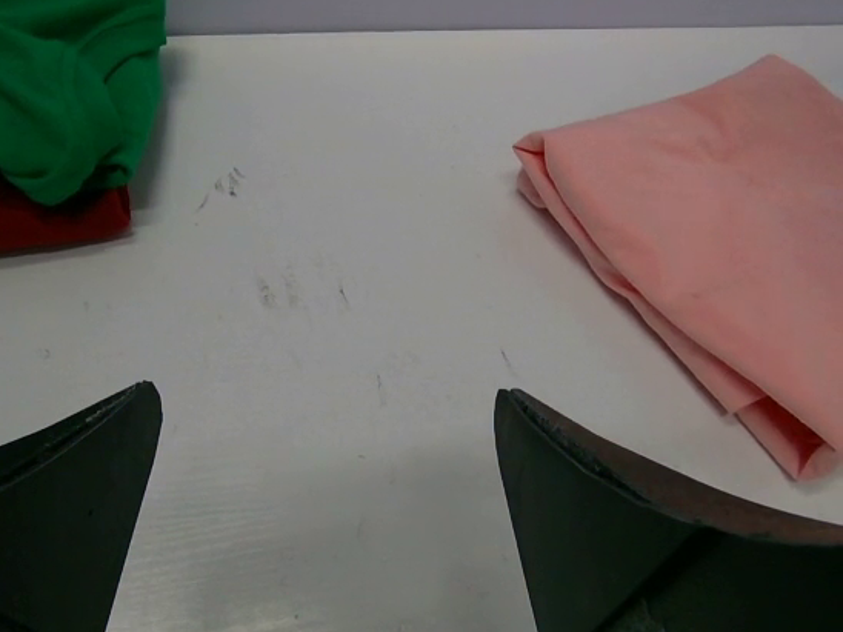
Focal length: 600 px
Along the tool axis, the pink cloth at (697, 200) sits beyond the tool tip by 7.2 in.
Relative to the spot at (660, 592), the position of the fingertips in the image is higher.
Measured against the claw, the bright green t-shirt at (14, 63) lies left.
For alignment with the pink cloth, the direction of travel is right.
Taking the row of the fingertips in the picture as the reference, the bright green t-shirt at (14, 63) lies above it.
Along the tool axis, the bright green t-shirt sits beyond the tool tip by 7.9 in.
